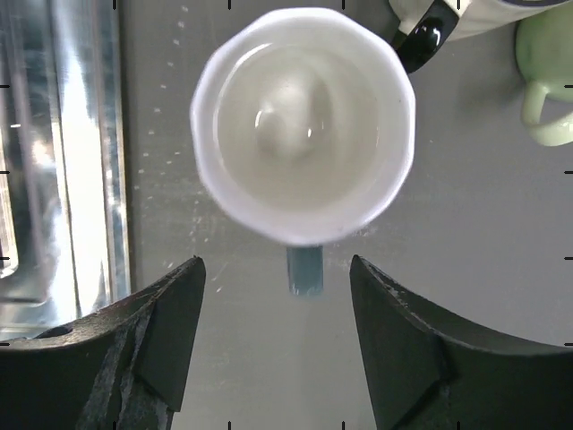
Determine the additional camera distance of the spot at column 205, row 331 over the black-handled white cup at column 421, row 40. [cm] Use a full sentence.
Along the depth axis, the spot at column 205, row 331 lies beyond the black-handled white cup at column 421, row 40 by 11.6 centimeters.
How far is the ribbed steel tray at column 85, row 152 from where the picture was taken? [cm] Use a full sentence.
In camera coordinates, the ribbed steel tray at column 85, row 152 has a depth of 23.3 centimeters.
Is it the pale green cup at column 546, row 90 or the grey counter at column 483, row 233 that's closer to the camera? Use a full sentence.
Of the grey counter at column 483, row 233 and the pale green cup at column 546, row 90, the one nearer the lens is the pale green cup.
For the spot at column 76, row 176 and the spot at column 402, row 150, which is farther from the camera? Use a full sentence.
Between the spot at column 402, row 150 and the spot at column 76, row 176, the one that lies farther from the camera is the spot at column 76, row 176.
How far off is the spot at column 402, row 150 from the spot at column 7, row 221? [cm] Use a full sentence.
The actual distance between the spot at column 7, row 221 and the spot at column 402, row 150 is close to 26.6 centimeters.
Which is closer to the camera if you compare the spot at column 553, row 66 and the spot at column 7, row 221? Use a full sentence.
Of the spot at column 553, row 66 and the spot at column 7, row 221, the shallower in depth is the spot at column 553, row 66.
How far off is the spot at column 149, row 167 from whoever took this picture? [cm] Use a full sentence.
The distance from the camera to the spot at column 149, row 167 is 23.9 centimeters.
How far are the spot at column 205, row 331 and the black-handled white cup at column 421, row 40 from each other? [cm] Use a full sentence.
The distance from the spot at column 205, row 331 to the black-handled white cup at column 421, row 40 is 24.0 centimeters.
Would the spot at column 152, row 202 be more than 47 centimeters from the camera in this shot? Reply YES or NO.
NO
